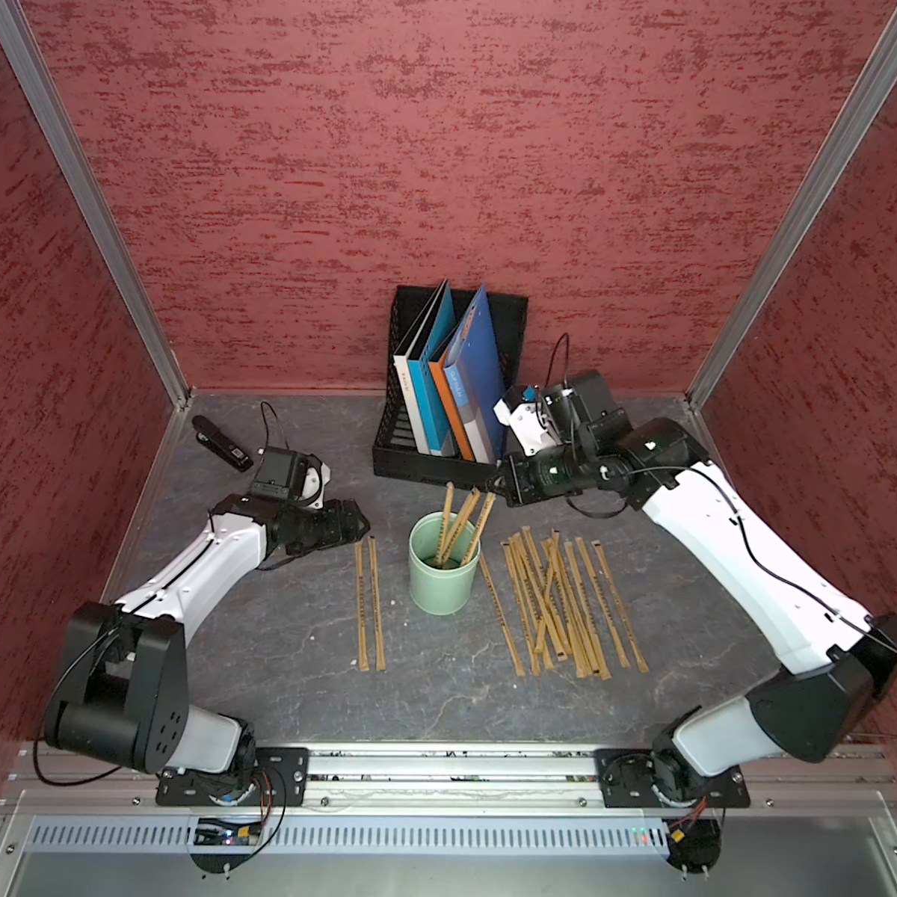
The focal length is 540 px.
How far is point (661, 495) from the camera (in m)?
0.493
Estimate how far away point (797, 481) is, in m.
0.950
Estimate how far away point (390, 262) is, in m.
0.998
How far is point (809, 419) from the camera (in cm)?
92.2
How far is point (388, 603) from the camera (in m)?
0.922
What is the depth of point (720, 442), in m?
1.198
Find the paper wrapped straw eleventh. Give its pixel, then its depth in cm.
(560, 652), 85.0 cm
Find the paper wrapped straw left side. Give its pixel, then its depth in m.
(380, 665), 0.855 m
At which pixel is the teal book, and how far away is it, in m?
(430, 386), 0.896 m
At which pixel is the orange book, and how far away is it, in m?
(437, 367), 0.867 m
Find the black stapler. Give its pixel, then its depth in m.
(207, 432), 1.110 m
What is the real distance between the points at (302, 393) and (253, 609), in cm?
52.0
